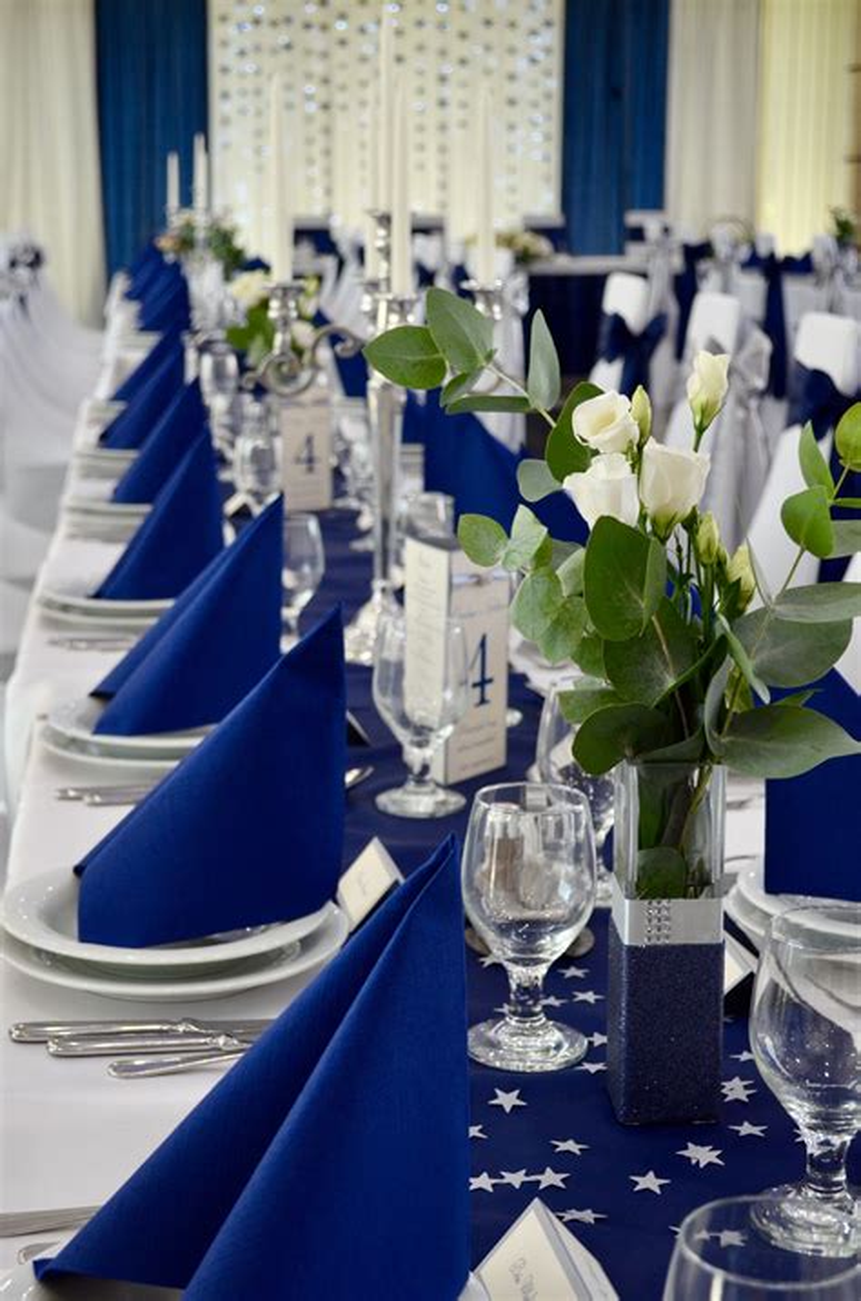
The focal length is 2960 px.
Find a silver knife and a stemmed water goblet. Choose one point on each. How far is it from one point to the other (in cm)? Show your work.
Silver knife: at (129, 1029), depth ≈ 171.0 cm
Stemmed water goblet: at (529, 913), depth ≈ 163.9 cm
Offset in the image plane ≈ 24.0 cm
Depth offset = 171.0 − 163.9 = 7.1 cm
Distance = √(offset in the image plane² + depth offset²) = √(24.0² + 7.1²) = 25.0 cm
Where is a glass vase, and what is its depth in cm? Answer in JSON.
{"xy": [665, 943], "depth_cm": 157.4}
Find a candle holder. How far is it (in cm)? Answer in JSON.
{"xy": [385, 478], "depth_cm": 268.9}
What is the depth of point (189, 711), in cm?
223.0
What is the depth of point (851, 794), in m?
1.73
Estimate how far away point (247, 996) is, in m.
1.75
